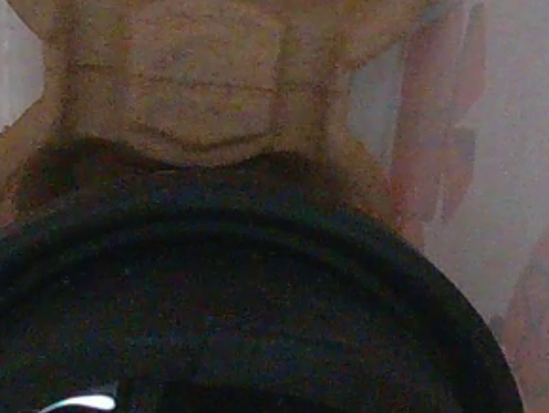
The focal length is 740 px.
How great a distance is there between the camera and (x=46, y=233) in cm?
8.4

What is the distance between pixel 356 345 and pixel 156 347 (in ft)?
0.067

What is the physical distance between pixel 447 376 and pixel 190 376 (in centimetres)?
3.9

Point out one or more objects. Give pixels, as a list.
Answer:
- carrier (209, 40)

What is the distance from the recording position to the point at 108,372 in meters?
0.071

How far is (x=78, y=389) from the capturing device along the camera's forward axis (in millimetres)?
72

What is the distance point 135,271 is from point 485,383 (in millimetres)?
46

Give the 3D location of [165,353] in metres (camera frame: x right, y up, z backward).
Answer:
(-0.011, -0.014, -0.071)

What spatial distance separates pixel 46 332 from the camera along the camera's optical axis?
7.4cm

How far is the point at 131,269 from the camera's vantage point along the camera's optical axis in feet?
0.275

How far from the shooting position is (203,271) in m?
0.083

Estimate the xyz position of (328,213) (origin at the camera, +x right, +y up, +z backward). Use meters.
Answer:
(0.006, -0.001, -0.088)

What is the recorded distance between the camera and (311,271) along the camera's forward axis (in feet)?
0.291

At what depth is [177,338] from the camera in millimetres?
71
